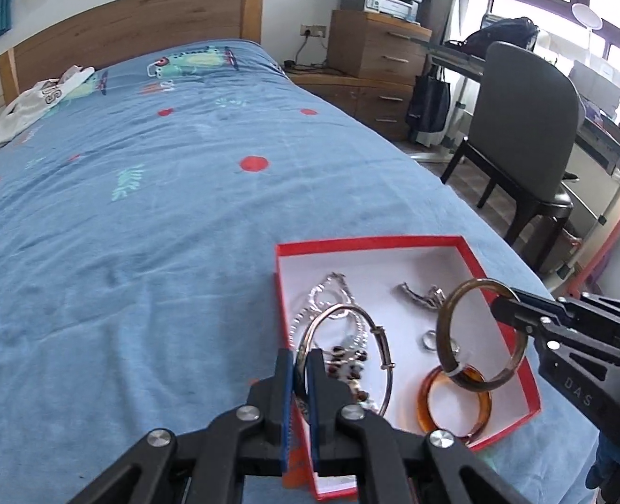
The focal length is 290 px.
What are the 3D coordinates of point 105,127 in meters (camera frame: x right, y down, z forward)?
(-0.507, -0.331, 0.542)

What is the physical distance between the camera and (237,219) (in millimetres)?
325

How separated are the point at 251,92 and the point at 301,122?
0.927 feet

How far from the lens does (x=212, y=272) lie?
10.58 inches

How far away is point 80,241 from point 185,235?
0.483ft

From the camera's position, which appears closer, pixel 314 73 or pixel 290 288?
pixel 290 288

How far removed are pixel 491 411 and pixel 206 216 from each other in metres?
0.364

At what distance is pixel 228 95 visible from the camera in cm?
70.1

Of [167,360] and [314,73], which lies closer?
[167,360]

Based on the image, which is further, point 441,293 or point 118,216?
point 118,216

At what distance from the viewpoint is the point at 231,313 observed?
240 mm

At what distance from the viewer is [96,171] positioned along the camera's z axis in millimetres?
392

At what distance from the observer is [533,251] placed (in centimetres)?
107.6

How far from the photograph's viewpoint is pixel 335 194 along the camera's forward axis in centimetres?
37.4

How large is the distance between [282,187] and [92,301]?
0.885ft

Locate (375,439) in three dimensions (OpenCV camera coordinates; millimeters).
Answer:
(17, 46, 60)

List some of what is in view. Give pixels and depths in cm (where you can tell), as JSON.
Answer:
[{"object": "red box", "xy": [532, 388], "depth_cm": 17.7}, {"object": "brown bangle", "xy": [445, 317]}, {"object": "small ring", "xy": [428, 341]}, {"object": "thin silver bangle", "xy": [379, 341]}, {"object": "amber bangle", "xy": [431, 411]}]

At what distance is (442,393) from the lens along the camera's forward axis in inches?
8.07
